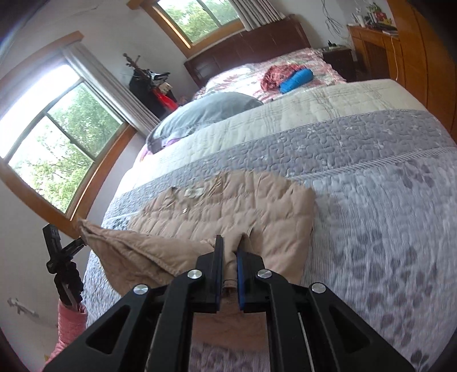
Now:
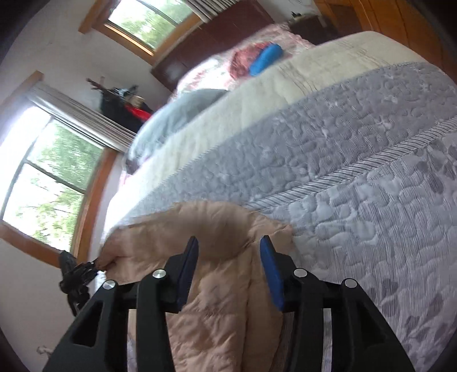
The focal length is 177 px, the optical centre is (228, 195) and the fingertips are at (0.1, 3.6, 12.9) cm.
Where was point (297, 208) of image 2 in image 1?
[318, 182]
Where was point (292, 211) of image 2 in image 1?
[315, 184]
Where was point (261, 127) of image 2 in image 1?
[297, 132]
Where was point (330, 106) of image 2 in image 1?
[346, 128]
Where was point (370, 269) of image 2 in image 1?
[363, 222]
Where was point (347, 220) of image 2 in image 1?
[349, 192]
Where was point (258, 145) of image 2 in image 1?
[294, 143]
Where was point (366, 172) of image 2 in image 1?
[363, 169]
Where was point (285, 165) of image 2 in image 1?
[313, 158]
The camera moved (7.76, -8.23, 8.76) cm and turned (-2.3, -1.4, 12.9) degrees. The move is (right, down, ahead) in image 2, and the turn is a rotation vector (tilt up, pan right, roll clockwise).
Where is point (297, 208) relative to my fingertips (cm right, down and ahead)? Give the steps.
Match in image 1: (318, 182)
Lens distortion: too large to triangulate
Estimated depth ≈ 18.7 cm
Right of the camera ≈ 7.7 cm
Down from the camera ≈ 1.4 cm
From the fingertips = (right, down, depth) − fingertips = (7.7, 1.4, 18.7) − (0.1, 3.6, 12.9) = (7.6, -2.2, 5.8) cm
Between the fingers? no
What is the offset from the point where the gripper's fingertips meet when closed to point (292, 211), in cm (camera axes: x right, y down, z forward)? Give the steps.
Match in image 1: (315, 184)
Lens distortion: too large to triangulate
Estimated depth ≈ 18.9 cm
Right of the camera ≈ 7.2 cm
Down from the camera ≈ 1.8 cm
From the fingertips = (right, down, depth) − fingertips = (7.2, 1.8, 18.9) − (0.1, 3.6, 12.9) = (7.1, -1.8, 6.0) cm
Between the fingers? no
